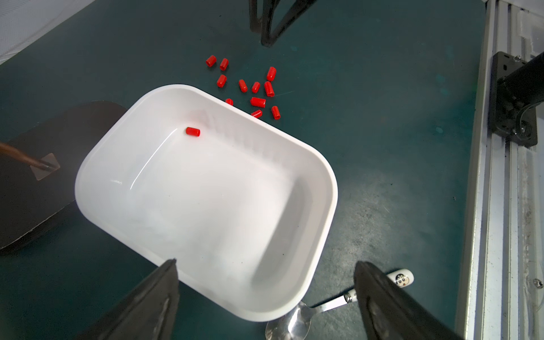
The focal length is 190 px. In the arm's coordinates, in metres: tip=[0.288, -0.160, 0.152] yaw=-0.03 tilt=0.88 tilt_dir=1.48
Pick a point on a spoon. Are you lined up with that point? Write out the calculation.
Spoon: pixel (289, 327)
Spot straight below the gripper: (261, 262)
Offset right in the picture: about 0.029 m
Offset up in the picture: about -0.054 m
Picture right, in the arm's axes = (cos(yaw), sin(yaw)) = (cos(-0.03), sin(-0.03)) = (1.000, -0.030)
Picture up, in the arm's axes = (-sin(yaw), cos(yaw)) = (0.030, 1.000)
Move = offset right * picture right + offset up * picture up = 0.029 * (1.000, -0.030) + (-0.054) * (0.030, 1.000) = (0.027, -0.055) m
Goal = tip + move = (0.288, -0.160) + (0.027, -0.055) = (0.315, -0.215) m
Distance to move = sqrt(0.027^2 + (-0.055)^2) = 0.061 m
Lined up (within 0.02 m)? 0.061 >= 0.02, so no
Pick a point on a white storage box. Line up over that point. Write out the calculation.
White storage box: pixel (223, 200)
Spot straight below the gripper: (261, 262)
Offset right in the picture: about -0.048 m
Offset up in the picture: about 0.068 m
Picture right, in the arm's axes = (cos(yaw), sin(yaw)) = (cos(-0.03), sin(-0.03)) = (1.000, -0.030)
Picture up, in the arm's axes = (-sin(yaw), cos(yaw)) = (0.030, 1.000)
Move = offset right * picture right + offset up * picture up = -0.048 * (1.000, -0.030) + 0.068 * (0.030, 1.000) = (-0.046, 0.069) m
Goal = tip + move = (0.288, -0.160) + (-0.046, 0.069) = (0.242, -0.091) m
Distance to move = sqrt((-0.046)^2 + 0.069^2) = 0.083 m
Lined up already (within 0.02 m)? 0.083 >= 0.02, so no
